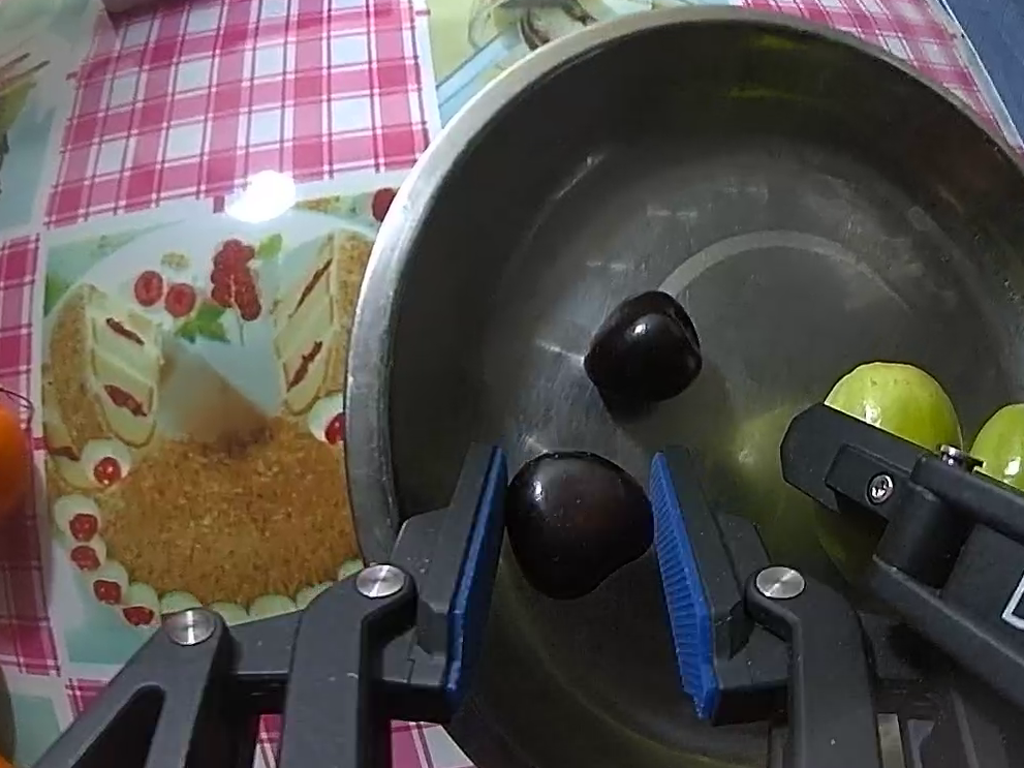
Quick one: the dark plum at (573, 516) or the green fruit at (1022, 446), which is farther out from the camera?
The green fruit.

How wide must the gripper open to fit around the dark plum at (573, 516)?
2.6 cm.

